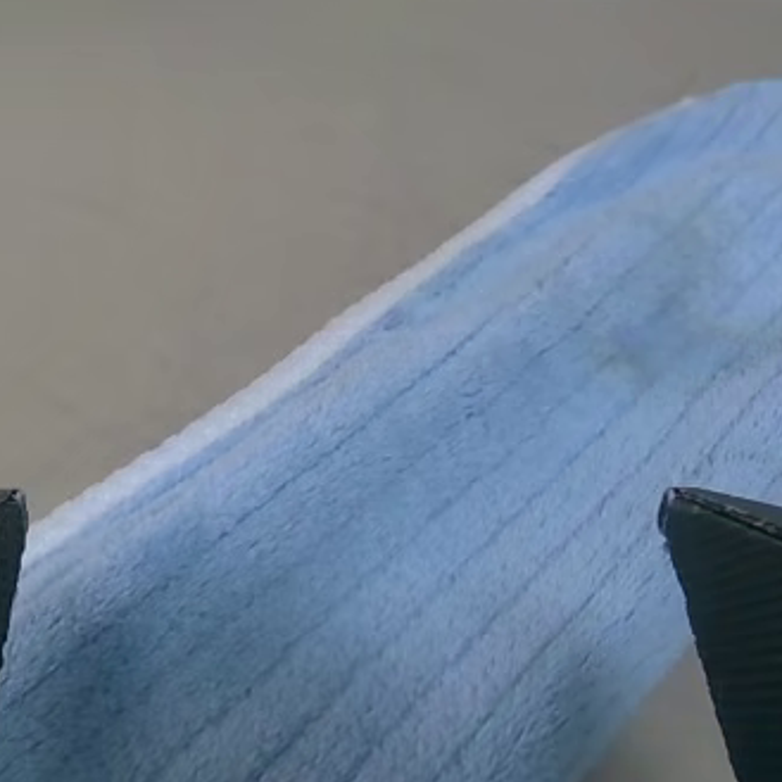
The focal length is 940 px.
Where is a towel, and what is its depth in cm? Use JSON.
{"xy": [326, 652], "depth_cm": 13.3}
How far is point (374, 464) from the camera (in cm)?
15.6
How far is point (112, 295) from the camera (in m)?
0.238
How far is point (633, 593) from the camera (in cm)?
14.1
